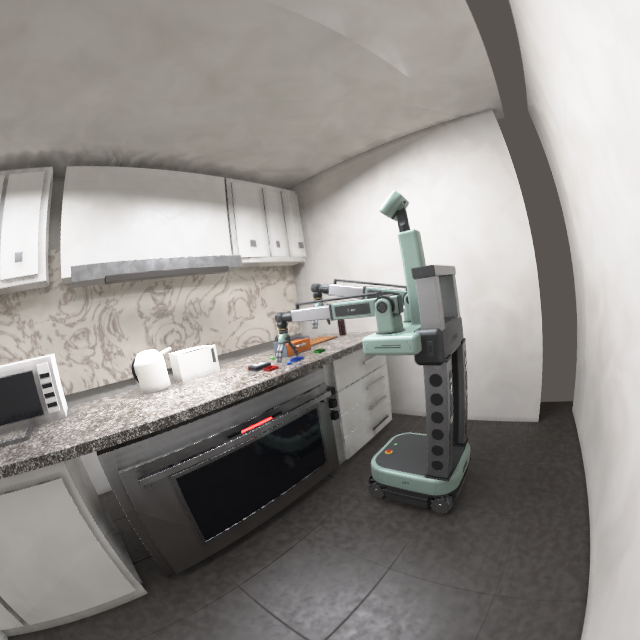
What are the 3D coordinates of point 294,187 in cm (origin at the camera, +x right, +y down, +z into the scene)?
(-30.6, -159.2, 311.2)

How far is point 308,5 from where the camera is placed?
716 millimetres

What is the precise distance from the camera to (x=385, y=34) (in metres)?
0.93

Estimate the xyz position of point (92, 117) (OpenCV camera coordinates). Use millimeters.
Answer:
(-1443, -1284, 1023)

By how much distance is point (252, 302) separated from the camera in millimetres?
2862

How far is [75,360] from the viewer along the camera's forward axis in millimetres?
1527

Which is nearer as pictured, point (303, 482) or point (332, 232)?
point (303, 482)

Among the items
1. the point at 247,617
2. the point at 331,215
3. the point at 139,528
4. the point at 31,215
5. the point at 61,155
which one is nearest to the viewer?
the point at 247,617

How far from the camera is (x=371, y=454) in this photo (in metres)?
2.04

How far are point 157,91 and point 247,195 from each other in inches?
59.52

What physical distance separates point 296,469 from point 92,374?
5.476ft

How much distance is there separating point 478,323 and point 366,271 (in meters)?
1.17

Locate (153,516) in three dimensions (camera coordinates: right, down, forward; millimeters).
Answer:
(-740, 873, 878)

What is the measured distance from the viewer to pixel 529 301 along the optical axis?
69.14 inches

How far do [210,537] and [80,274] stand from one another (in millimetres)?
1632

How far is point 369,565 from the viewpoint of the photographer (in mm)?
970

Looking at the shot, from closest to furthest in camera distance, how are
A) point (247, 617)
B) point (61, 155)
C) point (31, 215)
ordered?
point (247, 617) → point (31, 215) → point (61, 155)

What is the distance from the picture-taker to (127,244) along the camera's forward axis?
171.3 centimetres

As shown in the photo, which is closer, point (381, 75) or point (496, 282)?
point (381, 75)

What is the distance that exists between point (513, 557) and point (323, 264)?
2.97 metres

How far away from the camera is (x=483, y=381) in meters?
2.09

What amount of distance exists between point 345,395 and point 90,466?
2189 millimetres

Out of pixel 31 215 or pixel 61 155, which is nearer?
pixel 31 215
